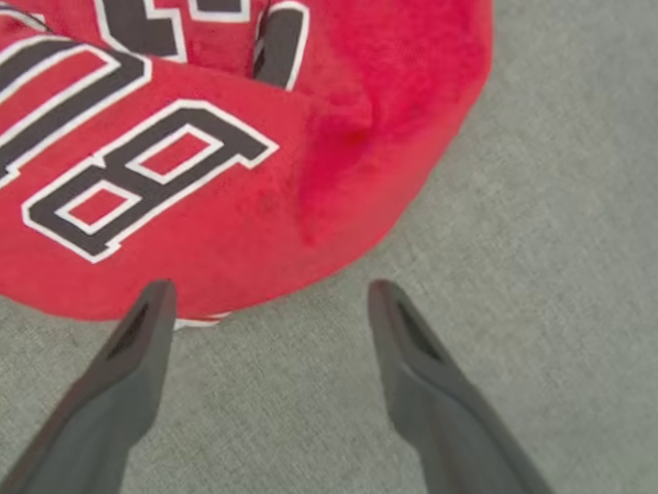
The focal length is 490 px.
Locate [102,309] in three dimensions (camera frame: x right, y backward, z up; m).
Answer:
(-0.074, -0.148, -0.020)

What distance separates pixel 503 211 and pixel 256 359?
0.407ft

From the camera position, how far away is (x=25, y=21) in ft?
0.422

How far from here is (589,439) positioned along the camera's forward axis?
0.779ft

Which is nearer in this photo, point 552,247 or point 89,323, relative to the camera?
point 89,323

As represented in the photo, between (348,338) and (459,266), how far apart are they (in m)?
0.057

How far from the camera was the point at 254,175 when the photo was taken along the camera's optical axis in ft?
0.485

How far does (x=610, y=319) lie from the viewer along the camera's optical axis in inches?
9.49

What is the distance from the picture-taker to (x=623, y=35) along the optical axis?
0.252 m

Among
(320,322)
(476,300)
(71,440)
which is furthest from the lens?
(476,300)

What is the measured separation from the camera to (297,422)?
19.6 centimetres

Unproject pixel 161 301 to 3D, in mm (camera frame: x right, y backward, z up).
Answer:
(-34, -96, -11)

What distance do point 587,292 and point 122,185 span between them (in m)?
0.208

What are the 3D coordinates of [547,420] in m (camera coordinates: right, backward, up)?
(0.098, -0.229, -0.079)

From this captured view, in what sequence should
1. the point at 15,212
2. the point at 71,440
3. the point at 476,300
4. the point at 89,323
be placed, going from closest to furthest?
the point at 71,440 < the point at 15,212 < the point at 89,323 < the point at 476,300

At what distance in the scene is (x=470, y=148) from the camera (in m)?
0.218

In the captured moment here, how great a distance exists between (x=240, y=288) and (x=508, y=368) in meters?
0.131

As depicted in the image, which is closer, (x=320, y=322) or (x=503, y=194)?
(x=320, y=322)

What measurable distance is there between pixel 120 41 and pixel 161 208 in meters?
0.056

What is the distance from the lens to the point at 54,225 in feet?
0.437

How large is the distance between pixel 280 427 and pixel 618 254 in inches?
6.95

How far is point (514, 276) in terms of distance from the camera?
224mm
